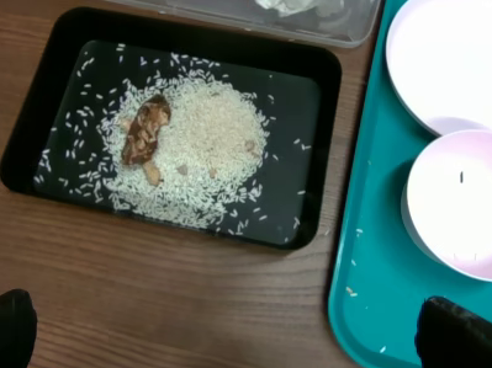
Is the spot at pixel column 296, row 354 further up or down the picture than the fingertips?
down

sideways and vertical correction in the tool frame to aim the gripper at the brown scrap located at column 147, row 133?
73 mm left, 56 mm down

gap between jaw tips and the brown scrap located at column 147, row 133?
284 mm

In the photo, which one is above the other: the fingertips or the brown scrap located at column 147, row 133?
the brown scrap located at column 147, row 133

